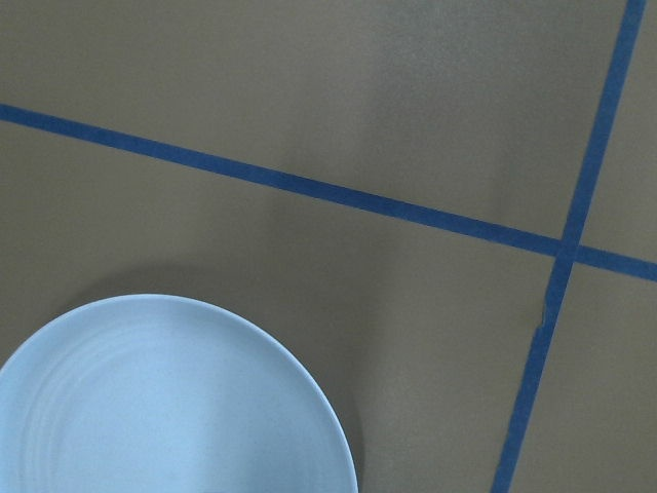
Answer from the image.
By my estimate, the spot at pixel (375, 305) is 272 mm from the camera.
The distance from the spot at pixel (211, 304) to the spot at pixel (68, 458) is 127 mm.
The range from the camera to the spot at pixel (314, 241) is 274 mm.
A string stretched from the spot at pixel (375, 305) to the spot at pixel (314, 241) would measure 50 mm.
